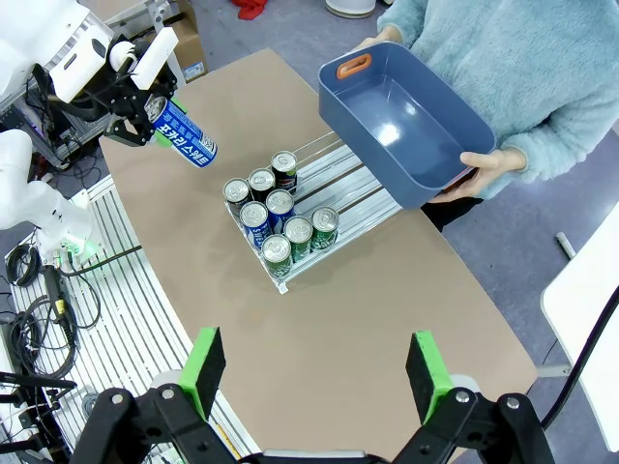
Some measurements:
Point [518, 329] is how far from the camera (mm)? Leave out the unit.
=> 1568
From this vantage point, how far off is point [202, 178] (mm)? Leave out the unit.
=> 814
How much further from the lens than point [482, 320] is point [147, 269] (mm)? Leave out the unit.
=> 169
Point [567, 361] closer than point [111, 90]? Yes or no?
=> no
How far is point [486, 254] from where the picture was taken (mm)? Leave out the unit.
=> 1701
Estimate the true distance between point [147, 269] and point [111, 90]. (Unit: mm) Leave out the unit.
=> 630
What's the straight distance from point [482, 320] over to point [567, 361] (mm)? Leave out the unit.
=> 1409
